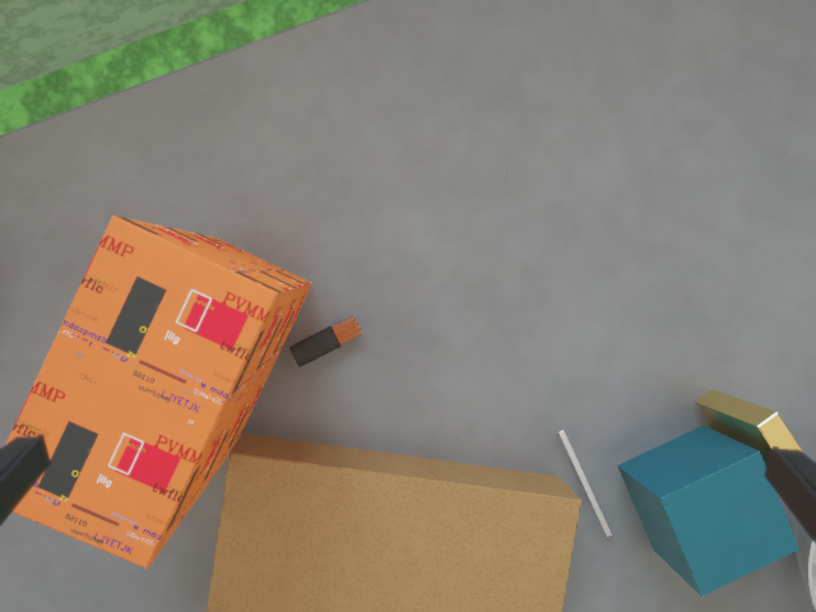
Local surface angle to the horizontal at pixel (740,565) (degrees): 0
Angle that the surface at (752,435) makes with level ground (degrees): 90
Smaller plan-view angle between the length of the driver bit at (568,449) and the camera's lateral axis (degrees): 65
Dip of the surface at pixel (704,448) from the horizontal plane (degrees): 90
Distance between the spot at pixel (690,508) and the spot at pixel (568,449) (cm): 8
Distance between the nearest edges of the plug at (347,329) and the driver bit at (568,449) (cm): 14
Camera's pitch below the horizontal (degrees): 85
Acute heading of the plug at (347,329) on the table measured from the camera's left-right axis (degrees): 27
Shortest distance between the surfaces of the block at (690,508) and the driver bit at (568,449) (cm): 2
